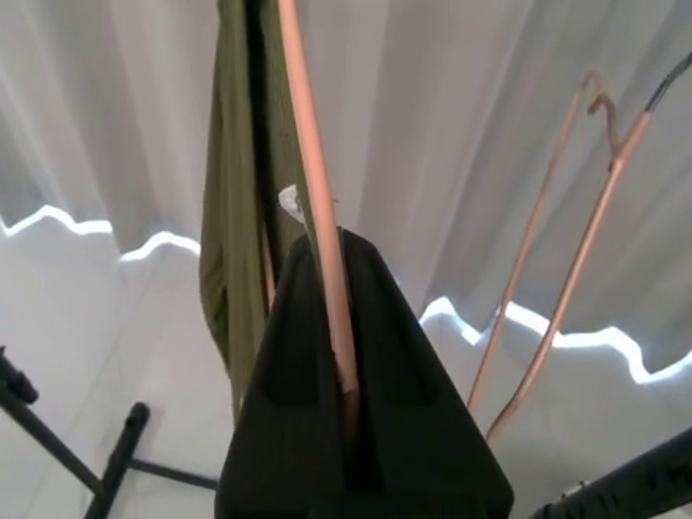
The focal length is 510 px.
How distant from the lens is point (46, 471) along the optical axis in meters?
1.03

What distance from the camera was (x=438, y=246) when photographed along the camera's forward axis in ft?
3.84

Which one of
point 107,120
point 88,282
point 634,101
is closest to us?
point 634,101

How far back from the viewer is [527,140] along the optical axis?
964 mm

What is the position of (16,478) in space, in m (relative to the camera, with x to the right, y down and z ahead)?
(-0.714, 0.478, 1.016)

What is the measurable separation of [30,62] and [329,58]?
2.134 ft

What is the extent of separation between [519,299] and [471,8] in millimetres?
768

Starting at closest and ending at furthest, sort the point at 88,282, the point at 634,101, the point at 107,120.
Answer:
the point at 634,101 → the point at 107,120 → the point at 88,282

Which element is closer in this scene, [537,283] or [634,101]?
[634,101]

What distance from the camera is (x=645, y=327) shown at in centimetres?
132.2

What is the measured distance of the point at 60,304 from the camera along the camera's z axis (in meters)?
1.28

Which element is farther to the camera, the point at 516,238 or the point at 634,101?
the point at 516,238

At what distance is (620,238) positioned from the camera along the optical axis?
1.11 m

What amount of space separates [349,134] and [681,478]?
30.65 inches

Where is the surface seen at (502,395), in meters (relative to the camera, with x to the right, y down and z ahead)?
(0.373, 0.328, 1.275)

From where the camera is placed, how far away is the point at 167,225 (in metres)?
1.39

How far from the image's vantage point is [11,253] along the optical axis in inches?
53.52

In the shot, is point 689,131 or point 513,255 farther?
point 513,255

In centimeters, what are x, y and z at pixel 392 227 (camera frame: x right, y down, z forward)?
(10.6, -7.8, 122.9)

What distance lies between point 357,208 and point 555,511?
0.73 metres

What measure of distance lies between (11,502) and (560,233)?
4.254 feet

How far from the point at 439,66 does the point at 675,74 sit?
0.34m

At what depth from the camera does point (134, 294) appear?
1327mm
